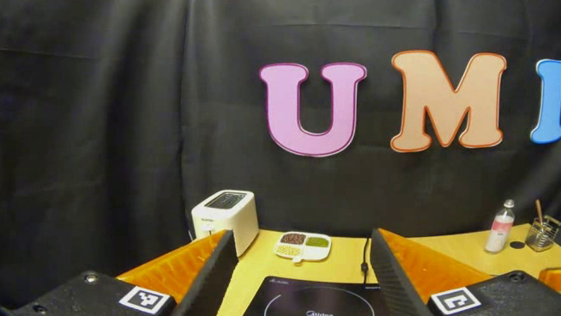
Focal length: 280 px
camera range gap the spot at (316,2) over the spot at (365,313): 0.254m
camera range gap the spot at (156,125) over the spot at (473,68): 0.214m
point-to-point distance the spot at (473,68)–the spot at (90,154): 1.080m
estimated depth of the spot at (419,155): 0.698m
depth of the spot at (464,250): 0.647m
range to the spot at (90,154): 0.613m
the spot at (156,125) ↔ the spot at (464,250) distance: 1.030m
